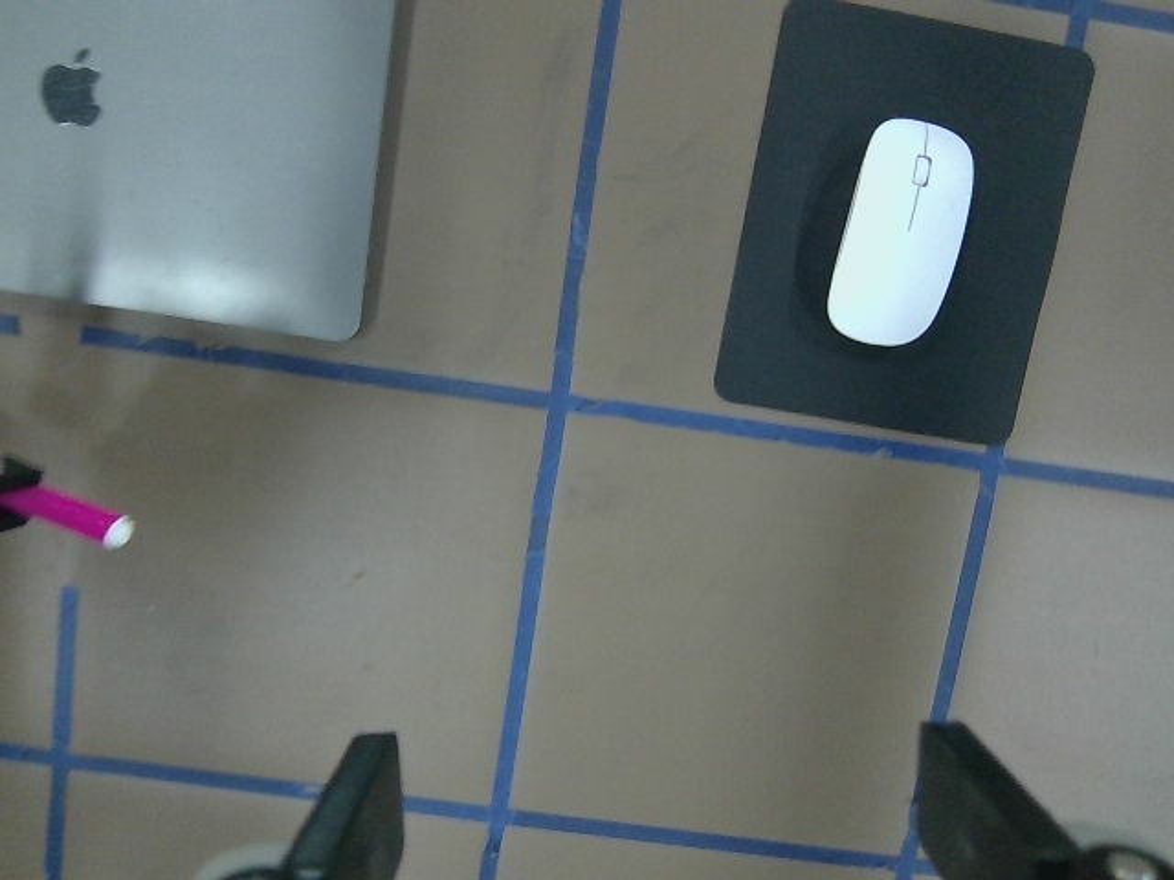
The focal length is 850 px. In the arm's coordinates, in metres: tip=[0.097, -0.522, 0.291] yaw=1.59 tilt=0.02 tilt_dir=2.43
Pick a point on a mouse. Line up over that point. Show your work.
Mouse: pixel (914, 184)
Going straight down, the gripper lands at: (606, 505)
Offset right in the image: about 0.153 m
Offset up in the image: about 0.162 m
Image right, in the arm's axes = (cos(yaw), sin(yaw)) = (cos(1.59), sin(1.59)) = (-0.019, 1.000)
Image up, in the arm's axes = (-sin(yaw), cos(yaw)) = (-1.000, -0.019)
Move = offset right * image right + offset up * image up = 0.153 * (-0.019, 1.000) + 0.162 * (-1.000, -0.019) = (-0.165, 0.150) m
New position = tip + move = (0.097, -0.522) + (-0.165, 0.150) = (-0.068, -0.372) m
Length of the move = sqrt((-0.165)^2 + 0.150^2) = 0.223 m
Already lined up (within 0.02 m)? 0.223 >= 0.02, so no
